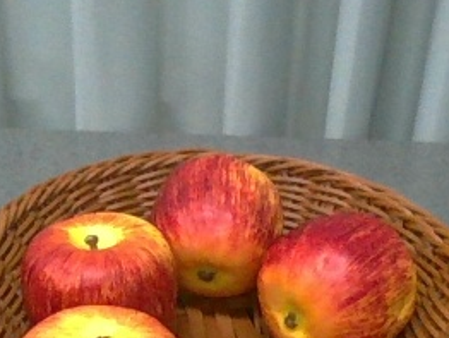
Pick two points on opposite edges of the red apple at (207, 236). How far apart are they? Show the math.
Actual size ≈ 7.3 cm
Opposite edges: (182, 288), (245, 162)
Size in pixels = √((245 - 182)² + (288 - 162)²) = 141 px
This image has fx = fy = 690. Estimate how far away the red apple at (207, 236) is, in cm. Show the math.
Depth = focal length · actual size / size in pixels = 690 · 7.3 / 141 = 35.7 cm
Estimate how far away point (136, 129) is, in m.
0.667
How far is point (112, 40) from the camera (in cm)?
61.6
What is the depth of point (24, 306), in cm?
31.1
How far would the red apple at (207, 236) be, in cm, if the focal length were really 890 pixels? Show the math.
Depth = focal length · actual size / size in pixels = 890 · 7.3 / 141 = 46.1 cm
